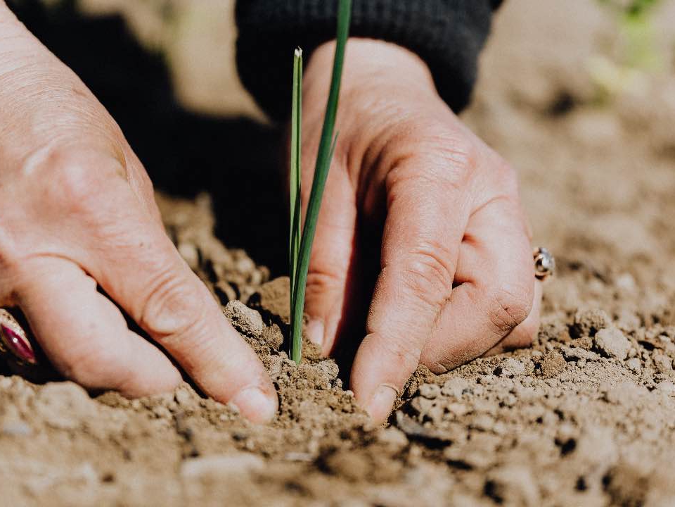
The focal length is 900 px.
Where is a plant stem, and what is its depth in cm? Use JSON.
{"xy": [295, 165], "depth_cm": 26.6}
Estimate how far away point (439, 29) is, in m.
0.39
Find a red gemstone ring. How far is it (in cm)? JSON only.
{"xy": [10, 336], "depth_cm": 25.5}
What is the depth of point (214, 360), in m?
0.26
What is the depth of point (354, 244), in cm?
32.5
